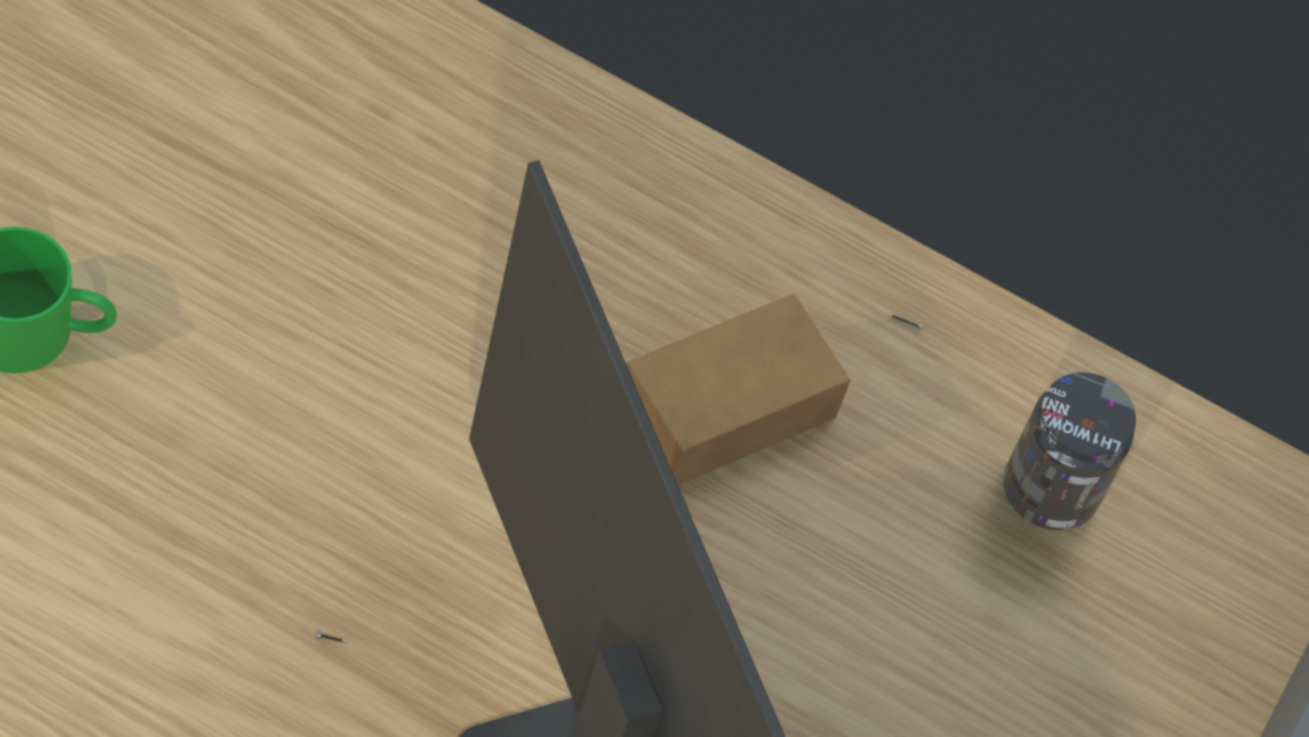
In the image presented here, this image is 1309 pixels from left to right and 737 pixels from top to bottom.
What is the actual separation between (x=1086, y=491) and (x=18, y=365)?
2.752ft

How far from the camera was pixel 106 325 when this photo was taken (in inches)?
107.88

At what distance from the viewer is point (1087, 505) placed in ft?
9.125

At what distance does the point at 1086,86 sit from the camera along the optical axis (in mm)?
4088

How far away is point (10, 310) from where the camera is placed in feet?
9.085

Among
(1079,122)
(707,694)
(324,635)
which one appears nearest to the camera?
(707,694)

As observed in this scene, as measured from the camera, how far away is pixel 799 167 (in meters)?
3.967

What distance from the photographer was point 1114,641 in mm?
2771

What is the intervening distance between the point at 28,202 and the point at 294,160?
0.720 feet

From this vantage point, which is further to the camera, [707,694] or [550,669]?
[550,669]

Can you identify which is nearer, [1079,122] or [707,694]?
[707,694]

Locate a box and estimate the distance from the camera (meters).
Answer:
(739, 387), 2.766 meters

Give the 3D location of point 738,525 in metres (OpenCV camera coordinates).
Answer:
(0.066, 0.123, 2.774)

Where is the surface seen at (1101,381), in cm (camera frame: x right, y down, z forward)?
(34.9, 1.0, 274.5)

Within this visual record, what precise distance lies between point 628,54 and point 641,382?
1.309m

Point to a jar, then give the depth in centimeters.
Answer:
(1070, 451), 271.4 centimeters

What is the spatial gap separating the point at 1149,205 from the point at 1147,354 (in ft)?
0.658

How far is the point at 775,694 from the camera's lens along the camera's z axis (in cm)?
270.2

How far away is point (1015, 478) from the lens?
9.158 feet
